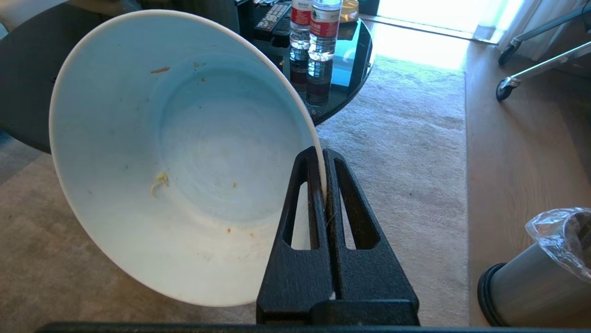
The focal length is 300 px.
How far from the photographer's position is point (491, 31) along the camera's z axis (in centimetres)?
177.1

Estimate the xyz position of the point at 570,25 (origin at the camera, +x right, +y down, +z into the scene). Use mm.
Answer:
(1414, -735, 1520)

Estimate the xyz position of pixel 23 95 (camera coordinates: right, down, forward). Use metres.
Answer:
(-0.542, -0.144, 0.585)

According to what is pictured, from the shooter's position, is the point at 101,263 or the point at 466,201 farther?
the point at 466,201

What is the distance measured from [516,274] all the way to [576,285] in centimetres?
16.5

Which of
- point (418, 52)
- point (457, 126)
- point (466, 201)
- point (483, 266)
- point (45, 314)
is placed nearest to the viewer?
point (45, 314)

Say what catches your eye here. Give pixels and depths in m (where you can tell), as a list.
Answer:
- pale shred (159, 181)
- dish (184, 162)
- trash bin (539, 281): 0.622 m

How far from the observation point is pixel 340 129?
1.223 meters

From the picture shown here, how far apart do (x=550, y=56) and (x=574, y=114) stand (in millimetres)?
485

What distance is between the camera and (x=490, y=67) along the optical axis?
1.617 metres

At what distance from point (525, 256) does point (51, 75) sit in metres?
1.142

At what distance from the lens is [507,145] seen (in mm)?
1212

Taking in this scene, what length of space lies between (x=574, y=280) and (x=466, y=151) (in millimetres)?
708

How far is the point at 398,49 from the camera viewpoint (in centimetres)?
171.0

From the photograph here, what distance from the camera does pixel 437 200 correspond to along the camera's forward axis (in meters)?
1.003

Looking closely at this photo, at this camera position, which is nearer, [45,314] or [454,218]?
[45,314]

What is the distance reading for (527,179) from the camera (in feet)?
3.588

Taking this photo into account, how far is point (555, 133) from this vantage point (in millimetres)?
1274
